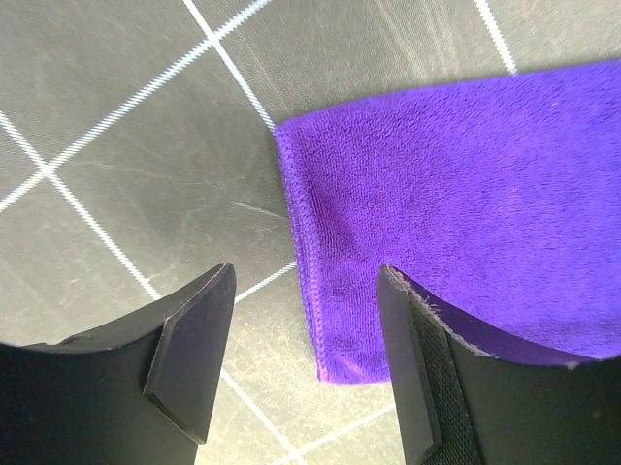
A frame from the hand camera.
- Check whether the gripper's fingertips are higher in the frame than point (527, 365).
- Yes.
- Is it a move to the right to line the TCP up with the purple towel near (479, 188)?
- Yes.
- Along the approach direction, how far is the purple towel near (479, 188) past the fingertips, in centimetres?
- 5.5 cm.
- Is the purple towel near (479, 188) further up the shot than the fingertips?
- Yes.
